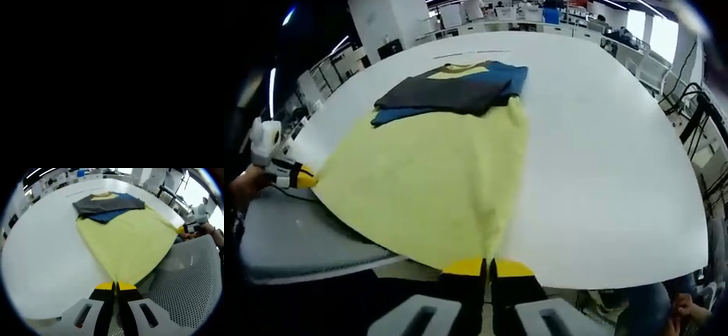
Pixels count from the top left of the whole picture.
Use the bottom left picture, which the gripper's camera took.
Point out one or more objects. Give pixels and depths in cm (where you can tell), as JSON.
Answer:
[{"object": "yellow garment", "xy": [126, 241], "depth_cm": 18.0}, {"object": "white table", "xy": [42, 273]}]

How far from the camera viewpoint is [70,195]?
32.3 cm

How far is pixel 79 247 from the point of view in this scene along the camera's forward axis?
164mm

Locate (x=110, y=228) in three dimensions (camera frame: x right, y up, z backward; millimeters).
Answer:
(-13, 59, -195)

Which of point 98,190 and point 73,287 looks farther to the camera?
point 98,190

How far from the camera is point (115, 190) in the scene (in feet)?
1.283

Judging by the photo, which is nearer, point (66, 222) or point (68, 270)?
point (68, 270)

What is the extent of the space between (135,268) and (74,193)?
55.8 cm

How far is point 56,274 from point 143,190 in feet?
3.009

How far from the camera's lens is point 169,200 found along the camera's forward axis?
45.66 inches

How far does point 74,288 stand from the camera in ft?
0.393

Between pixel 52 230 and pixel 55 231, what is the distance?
0.014 meters

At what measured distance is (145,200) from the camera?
363 millimetres

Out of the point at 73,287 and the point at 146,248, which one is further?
the point at 146,248

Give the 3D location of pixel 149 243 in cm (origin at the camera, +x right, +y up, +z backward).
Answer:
(9.3, 1.8, -18.4)

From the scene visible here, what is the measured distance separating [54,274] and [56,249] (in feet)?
0.222

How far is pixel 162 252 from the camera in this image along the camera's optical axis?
0.174 meters

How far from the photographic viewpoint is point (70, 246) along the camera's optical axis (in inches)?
6.34
